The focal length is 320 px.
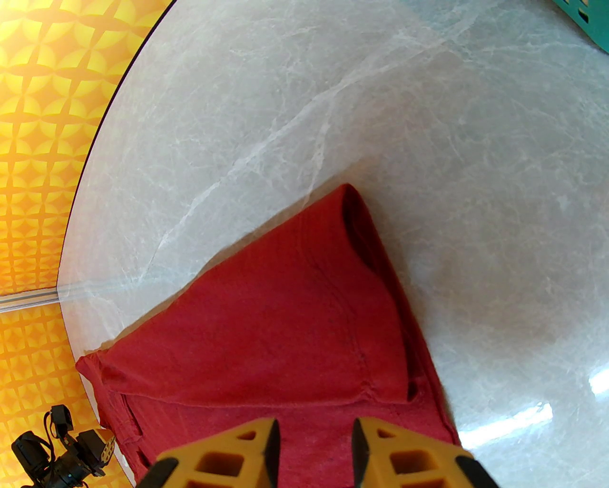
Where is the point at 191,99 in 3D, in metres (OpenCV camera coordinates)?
(-0.082, -0.115, 0.195)

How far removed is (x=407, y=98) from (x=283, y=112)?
2.57 inches

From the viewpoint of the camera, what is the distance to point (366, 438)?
73 millimetres

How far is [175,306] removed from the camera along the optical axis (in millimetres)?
198

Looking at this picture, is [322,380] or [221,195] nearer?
[322,380]

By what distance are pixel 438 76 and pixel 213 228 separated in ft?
0.48

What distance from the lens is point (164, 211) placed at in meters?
0.22

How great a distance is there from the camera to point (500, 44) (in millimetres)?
85

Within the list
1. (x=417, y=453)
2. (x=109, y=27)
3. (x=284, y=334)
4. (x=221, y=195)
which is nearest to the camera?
(x=417, y=453)

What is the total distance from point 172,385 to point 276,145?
7.39 inches

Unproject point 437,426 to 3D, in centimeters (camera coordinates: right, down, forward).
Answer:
(5.5, 7.0, 11.3)

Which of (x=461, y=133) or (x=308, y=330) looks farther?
(x=308, y=330)

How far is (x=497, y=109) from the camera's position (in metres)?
0.09

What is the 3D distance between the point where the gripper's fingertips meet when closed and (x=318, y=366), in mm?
52

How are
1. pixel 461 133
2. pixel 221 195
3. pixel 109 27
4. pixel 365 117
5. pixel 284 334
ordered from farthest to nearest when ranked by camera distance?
pixel 109 27
pixel 221 195
pixel 284 334
pixel 365 117
pixel 461 133

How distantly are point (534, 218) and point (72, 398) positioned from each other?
865 mm

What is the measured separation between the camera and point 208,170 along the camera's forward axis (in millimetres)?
187

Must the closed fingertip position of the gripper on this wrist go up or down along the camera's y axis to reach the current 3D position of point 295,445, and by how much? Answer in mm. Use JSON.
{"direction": "down", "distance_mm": 56}

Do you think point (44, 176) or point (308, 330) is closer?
point (308, 330)

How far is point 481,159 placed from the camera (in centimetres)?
10.0

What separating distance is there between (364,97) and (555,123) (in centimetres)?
8.2

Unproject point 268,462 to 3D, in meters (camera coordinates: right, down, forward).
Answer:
(-0.010, 0.051, 0.068)

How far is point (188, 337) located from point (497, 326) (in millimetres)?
178

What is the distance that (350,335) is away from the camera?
129mm

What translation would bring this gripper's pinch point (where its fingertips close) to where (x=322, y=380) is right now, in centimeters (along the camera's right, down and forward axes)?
(0.5, 0.7, 5.1)

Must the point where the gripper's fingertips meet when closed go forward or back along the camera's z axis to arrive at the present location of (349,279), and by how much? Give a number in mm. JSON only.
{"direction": "forward", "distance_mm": 35}

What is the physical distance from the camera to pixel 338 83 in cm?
13.0
